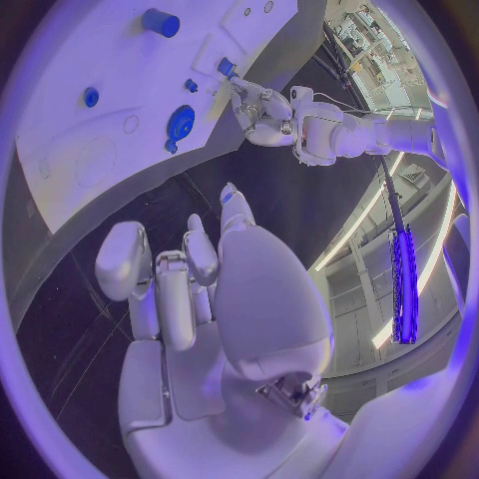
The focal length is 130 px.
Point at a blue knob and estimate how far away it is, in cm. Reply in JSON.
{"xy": [180, 123], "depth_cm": 19.4}
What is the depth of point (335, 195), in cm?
94.3
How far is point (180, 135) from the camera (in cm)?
21.3
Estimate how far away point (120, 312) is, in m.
0.489
